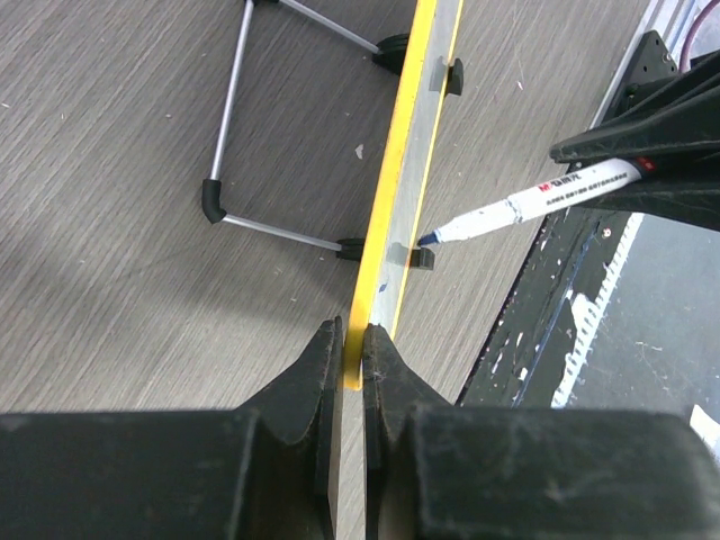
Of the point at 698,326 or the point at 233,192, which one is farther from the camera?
the point at 698,326

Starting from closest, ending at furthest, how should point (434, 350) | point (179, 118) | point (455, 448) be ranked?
point (455, 448) < point (179, 118) < point (434, 350)

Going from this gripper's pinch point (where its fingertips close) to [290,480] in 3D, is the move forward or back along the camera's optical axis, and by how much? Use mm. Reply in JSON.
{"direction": "back", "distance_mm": 100}

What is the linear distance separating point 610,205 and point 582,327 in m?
0.355

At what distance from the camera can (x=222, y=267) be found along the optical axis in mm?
303

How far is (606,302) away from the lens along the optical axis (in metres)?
0.512

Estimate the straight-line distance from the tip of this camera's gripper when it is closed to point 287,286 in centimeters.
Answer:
18.3

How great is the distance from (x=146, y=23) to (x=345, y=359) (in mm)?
261

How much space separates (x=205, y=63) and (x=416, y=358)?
25.7cm

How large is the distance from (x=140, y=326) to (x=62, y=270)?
0.051m

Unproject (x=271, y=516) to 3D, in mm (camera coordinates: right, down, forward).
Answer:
(-8, 21, 42)

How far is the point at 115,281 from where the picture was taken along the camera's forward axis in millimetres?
272

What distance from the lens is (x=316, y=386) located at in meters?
0.092

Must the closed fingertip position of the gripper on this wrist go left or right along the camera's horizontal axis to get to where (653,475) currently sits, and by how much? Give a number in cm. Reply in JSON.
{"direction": "right", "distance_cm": 2.3}

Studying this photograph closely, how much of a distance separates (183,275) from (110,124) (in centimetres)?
9.3

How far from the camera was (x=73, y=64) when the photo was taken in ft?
0.845

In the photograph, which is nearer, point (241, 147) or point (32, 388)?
point (32, 388)

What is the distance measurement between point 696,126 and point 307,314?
0.247 meters

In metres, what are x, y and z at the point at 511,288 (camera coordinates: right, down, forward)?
(0.137, 0.017, 0.442)

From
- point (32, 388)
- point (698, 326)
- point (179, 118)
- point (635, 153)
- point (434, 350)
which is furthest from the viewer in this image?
point (698, 326)

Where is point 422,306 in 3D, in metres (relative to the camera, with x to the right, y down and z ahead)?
(0.049, 0.029, 0.387)

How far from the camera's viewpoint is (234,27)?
302 millimetres

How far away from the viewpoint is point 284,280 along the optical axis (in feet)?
1.066

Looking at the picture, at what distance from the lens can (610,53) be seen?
1.658 feet

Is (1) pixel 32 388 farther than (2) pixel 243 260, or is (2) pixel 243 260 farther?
(2) pixel 243 260

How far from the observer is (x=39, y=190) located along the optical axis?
25.2cm

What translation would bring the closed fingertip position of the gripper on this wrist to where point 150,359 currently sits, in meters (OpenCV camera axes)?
(-0.120, 0.034, 0.134)
